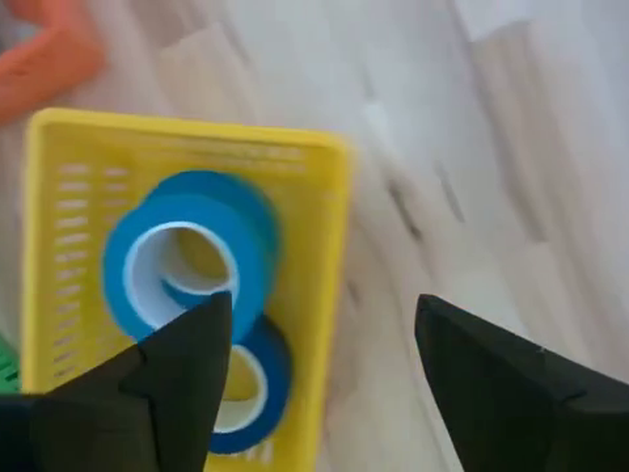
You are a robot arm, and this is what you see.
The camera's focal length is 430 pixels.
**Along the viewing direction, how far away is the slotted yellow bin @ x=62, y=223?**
Depth: 15.6 centimetres.

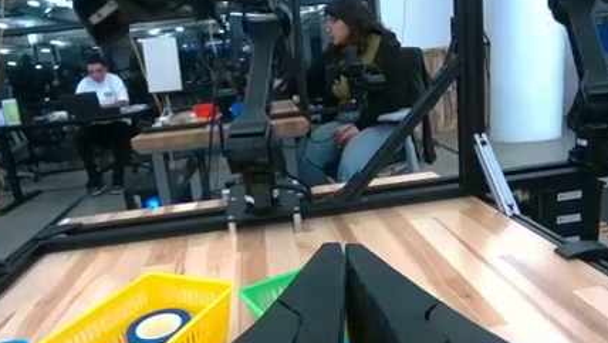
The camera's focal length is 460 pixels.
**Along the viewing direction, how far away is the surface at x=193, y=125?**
Depth: 199.5 centimetres.

